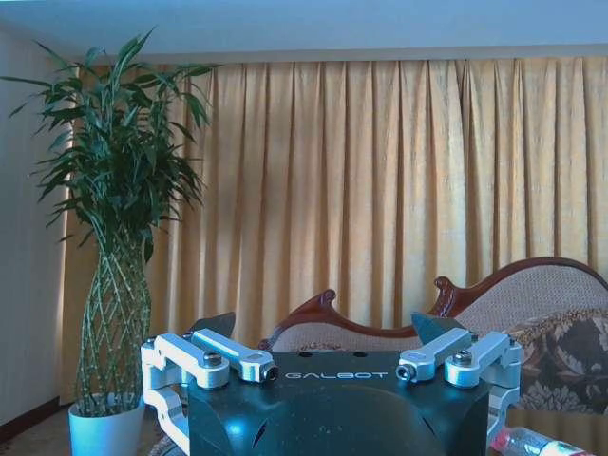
(1) For this image, determine the depth of the point at x=125, y=308.
Solution: Close to 5.9 feet.
(2) The point at x=540, y=132 is how far from the camera?
Solution: Estimated at 7.8 feet.
(3) Less than 20 feet from the camera: is that where the point at x=173, y=32 is?
Solution: Yes.
(4) What's the distance from my viewpoint to the point at x=62, y=366?
Solution: It's roughly 8.1 feet from the lens.
(5) Please report the distance between the lens and the point at x=201, y=46.
Solution: I'd say 7.3 feet.
